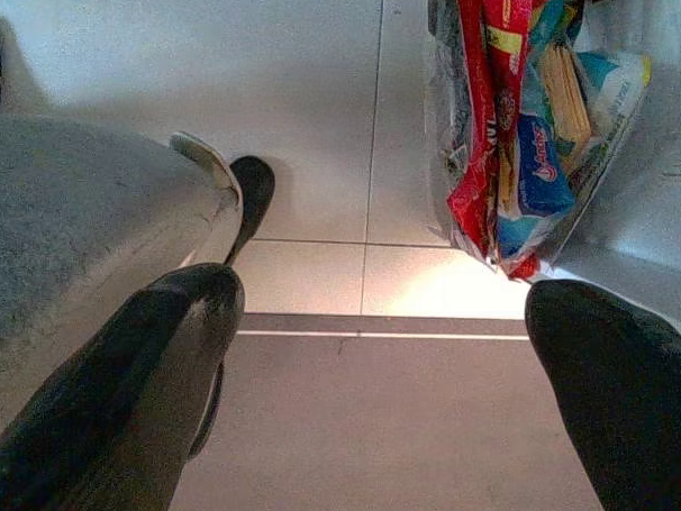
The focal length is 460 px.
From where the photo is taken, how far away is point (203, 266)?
94 millimetres

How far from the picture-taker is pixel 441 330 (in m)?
0.716

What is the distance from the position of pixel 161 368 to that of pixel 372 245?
61.2 cm

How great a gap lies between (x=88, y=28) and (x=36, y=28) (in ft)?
0.193

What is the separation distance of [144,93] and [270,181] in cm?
19.0

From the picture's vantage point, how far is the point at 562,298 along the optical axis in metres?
0.087

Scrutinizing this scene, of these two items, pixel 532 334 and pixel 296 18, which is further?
pixel 296 18

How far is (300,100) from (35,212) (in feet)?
1.712

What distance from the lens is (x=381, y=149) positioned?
62.7 centimetres

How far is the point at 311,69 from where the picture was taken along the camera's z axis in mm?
583

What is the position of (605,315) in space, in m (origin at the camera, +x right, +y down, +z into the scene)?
(0.044, 0.010, 0.076)

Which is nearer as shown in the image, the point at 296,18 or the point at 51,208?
the point at 51,208

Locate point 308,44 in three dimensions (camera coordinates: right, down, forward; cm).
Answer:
(-4.1, -26.7, 57.4)

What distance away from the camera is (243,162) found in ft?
1.994

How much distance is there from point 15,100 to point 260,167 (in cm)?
30.8

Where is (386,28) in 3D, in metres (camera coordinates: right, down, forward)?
(0.058, -0.288, 0.574)

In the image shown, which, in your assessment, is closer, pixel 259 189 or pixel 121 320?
pixel 121 320

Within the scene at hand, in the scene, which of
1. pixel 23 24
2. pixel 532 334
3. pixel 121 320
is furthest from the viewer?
pixel 23 24

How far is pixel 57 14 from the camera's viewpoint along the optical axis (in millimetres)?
545

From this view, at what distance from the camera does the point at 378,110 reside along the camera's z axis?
1.993ft

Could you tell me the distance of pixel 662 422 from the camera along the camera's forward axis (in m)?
0.065

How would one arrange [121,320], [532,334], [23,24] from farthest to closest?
[23,24], [532,334], [121,320]

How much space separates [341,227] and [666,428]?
60.1cm
